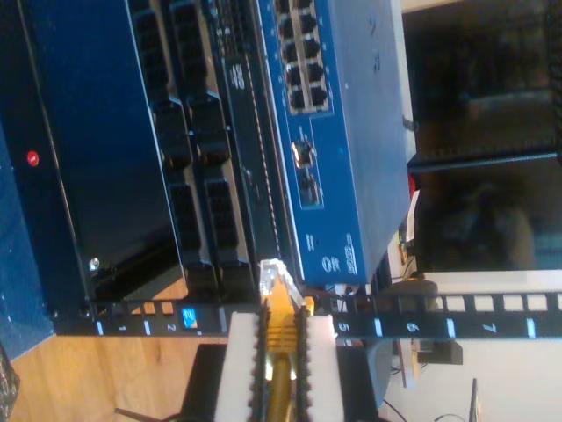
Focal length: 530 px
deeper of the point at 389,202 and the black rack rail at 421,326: point at 389,202
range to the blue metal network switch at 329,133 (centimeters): 33.4
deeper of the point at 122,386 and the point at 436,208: point at 436,208
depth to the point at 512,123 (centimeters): 215.5
